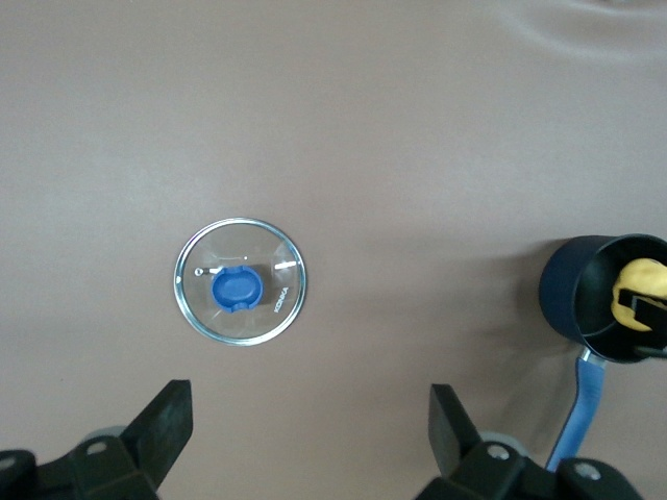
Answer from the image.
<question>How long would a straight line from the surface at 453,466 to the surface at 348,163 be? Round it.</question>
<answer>0.47 metres</answer>
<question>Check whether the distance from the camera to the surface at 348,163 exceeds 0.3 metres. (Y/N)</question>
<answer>Y</answer>
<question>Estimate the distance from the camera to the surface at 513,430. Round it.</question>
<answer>0.61 metres</answer>
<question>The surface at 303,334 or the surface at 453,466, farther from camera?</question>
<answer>the surface at 303,334</answer>
